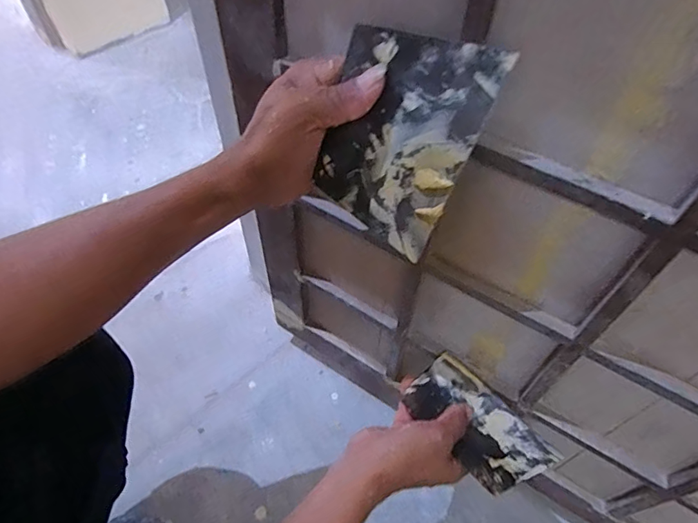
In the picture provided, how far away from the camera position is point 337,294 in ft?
1.84

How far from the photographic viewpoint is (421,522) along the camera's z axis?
613mm

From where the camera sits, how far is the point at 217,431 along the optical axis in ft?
2.22

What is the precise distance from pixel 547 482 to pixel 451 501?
0.424ft

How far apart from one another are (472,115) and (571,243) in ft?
0.41

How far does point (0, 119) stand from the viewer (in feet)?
3.48

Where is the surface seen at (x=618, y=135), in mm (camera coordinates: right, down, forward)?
(152, -71, 264)

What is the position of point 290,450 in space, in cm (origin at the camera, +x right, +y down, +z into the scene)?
(-8.2, 26.8, 66.2)

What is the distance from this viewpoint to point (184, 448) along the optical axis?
66.3cm

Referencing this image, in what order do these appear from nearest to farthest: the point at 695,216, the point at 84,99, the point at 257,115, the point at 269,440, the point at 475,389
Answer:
the point at 695,216 → the point at 257,115 → the point at 475,389 → the point at 269,440 → the point at 84,99

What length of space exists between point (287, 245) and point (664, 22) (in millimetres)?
403

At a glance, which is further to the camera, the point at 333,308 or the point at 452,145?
the point at 333,308

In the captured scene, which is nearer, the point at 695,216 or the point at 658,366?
the point at 695,216

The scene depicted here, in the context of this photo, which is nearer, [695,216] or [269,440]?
[695,216]

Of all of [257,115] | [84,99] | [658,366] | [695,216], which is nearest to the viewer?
[695,216]

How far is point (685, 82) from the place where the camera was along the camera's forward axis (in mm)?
230

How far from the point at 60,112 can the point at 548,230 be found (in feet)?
3.74

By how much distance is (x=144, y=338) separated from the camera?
0.76 metres

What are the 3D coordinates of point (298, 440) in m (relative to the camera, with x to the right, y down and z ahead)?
(-0.072, 0.257, 0.670)

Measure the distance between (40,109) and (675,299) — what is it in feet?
4.13

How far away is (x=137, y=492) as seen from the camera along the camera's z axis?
2.052 feet

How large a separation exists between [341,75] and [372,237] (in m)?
0.18

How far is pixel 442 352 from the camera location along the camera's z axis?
51.1 centimetres
